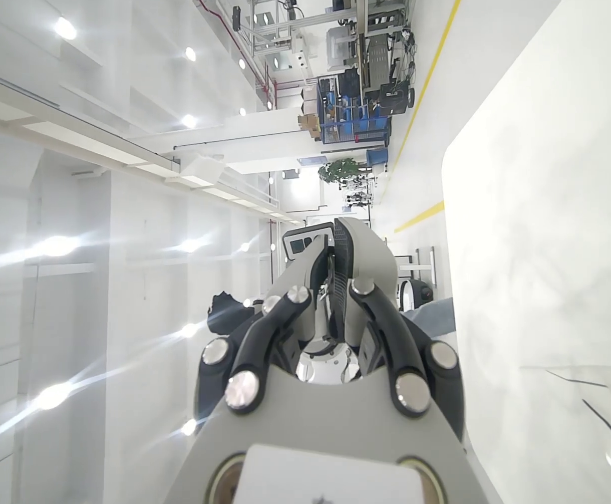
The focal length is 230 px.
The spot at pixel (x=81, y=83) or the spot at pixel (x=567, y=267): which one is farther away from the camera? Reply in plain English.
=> The spot at pixel (x=81, y=83) is farther.
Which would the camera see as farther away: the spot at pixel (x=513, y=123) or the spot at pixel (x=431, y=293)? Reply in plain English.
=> The spot at pixel (x=431, y=293).
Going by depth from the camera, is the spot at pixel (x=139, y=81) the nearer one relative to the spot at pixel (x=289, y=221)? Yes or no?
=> yes
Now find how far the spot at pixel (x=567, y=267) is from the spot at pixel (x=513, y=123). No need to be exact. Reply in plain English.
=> About 18 centimetres, straight-line.
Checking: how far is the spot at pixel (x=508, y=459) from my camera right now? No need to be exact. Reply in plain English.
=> About 30 centimetres from the camera.
